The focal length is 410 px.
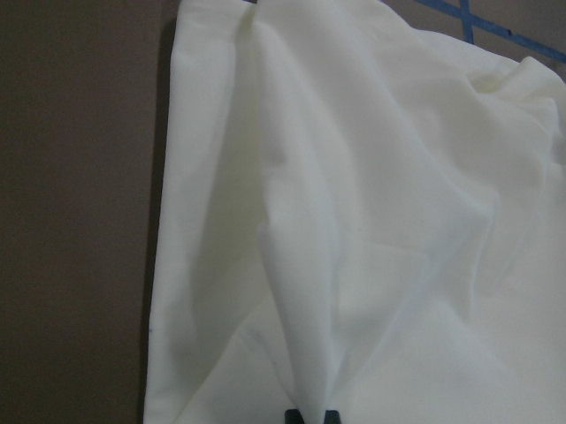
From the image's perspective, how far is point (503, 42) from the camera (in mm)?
314

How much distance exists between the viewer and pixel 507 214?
250mm

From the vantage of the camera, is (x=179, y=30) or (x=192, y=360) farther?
(x=179, y=30)

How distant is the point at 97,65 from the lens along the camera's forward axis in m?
0.177

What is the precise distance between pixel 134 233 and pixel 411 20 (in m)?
0.224

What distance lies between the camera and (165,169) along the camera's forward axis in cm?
17.7

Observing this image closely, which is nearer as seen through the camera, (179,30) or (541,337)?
(179,30)

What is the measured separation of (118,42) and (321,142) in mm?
101

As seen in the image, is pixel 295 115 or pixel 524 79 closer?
pixel 295 115

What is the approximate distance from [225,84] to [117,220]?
82 mm

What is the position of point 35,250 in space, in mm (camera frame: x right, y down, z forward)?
(-92, 13, 152)

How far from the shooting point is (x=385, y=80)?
0.229m

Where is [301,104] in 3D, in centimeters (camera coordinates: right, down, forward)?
(0.8, -4.9, 18.5)

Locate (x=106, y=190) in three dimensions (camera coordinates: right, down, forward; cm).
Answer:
(-7.2, -1.0, 16.7)

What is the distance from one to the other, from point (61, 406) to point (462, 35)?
32.0cm

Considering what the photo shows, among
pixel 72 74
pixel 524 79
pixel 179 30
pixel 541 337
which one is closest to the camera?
pixel 72 74

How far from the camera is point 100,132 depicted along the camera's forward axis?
171 mm

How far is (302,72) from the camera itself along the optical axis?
0.640ft

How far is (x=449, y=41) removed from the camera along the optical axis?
10.60 inches

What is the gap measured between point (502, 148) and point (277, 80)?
0.149 m

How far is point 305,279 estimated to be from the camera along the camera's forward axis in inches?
5.77

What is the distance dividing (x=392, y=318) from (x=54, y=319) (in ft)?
0.455

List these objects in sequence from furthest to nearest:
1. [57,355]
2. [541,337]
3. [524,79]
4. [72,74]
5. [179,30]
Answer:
[524,79] → [541,337] → [179,30] → [72,74] → [57,355]
